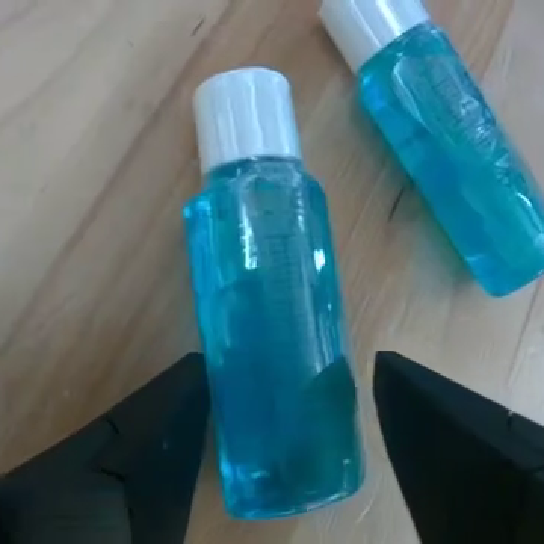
- required jaw opening for the blue bottle located at x=257, y=227: 29 millimeters
